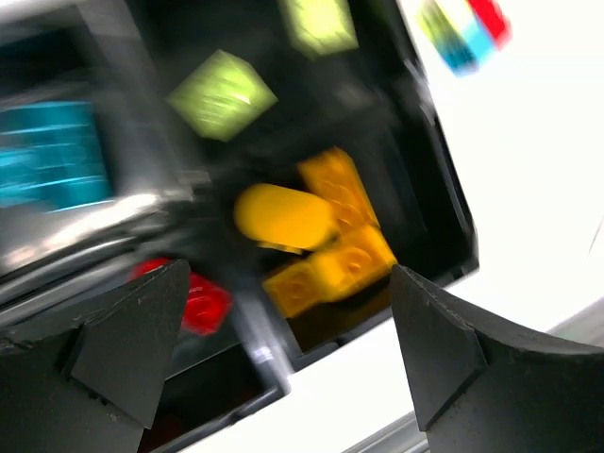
Q: Guess how far the point at <113, 398> is from the lens.
a) 0.02 meters
b) 0.09 meters
c) 0.05 meters
d) 0.01 meters
A: b
Q: Find the depth of the point at <520, 189>.
a) 1.32 meters
b) 0.35 meters
c) 0.68 meters
d) 0.18 meters
A: b
Q: How distant is the point at <303, 99> from the point at <541, 313>?
a) 0.46 meters
b) 0.32 meters
c) 0.66 meters
A: b
